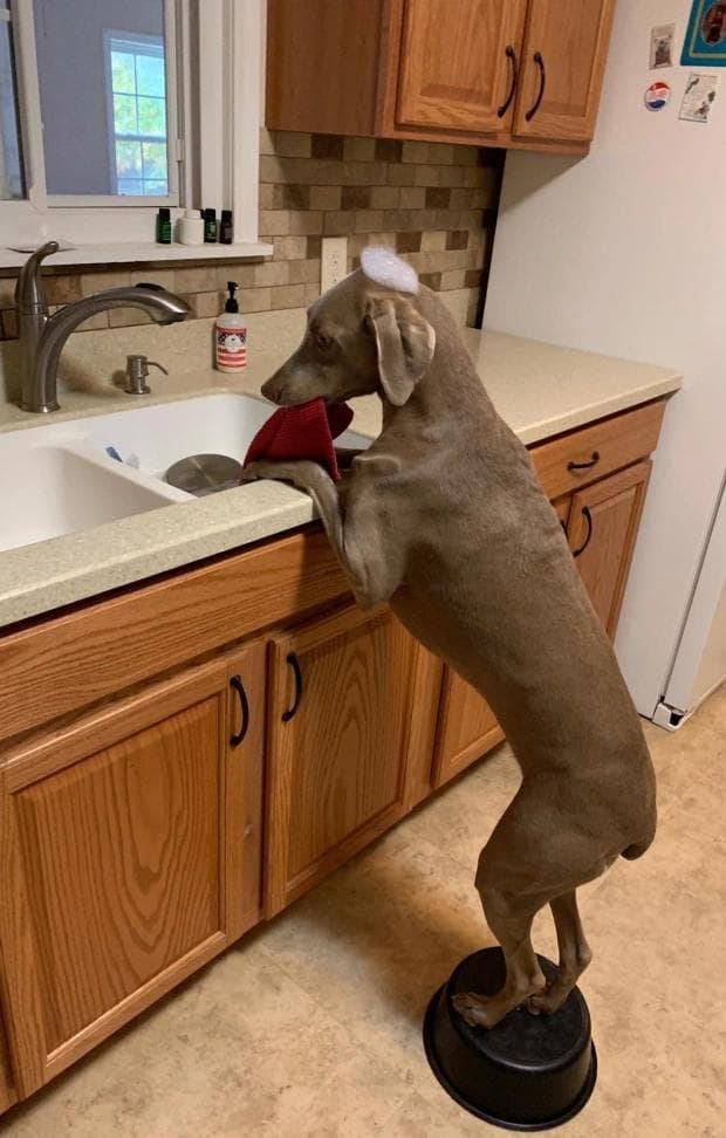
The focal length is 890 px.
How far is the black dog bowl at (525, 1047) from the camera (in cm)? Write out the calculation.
Edges: (498, 946), (498, 1127)
Real size: about 28.1 cm
Size in the image = 1127 - 946 = 181 px
Distance from the camera = focal length * real size / size in the image = 890 * 28.1 / 181 = 138.2 cm
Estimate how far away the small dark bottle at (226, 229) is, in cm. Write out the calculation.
Edges: (227, 209), (226, 244)
Real size: about 7.0 cm
Size in the image = sqrt((227 - 226)^2 + (244 - 209)^2) = 35 px
Distance from the camera = focal length * real size / size in the image = 890 * 7.0 / 35 = 178.0 cm
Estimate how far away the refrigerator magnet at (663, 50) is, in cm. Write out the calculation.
Edges: (663, 25), (660, 69)
Real size: about 9.6 cm
Size in the image = sqrt((663 - 660)^2 + (69 - 25)^2) = 44 px
Distance from the camera = focal length * real size / size in the image = 890 * 9.6 / 44 = 194.2 cm
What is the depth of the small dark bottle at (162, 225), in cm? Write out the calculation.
Edges: (163, 207), (163, 244)
Real size: about 7.3 cm
Size in the image = 244 - 207 = 37 px
Distance from the camera = focal length * real size / size in the image = 890 * 7.3 / 37 = 175.6 cm
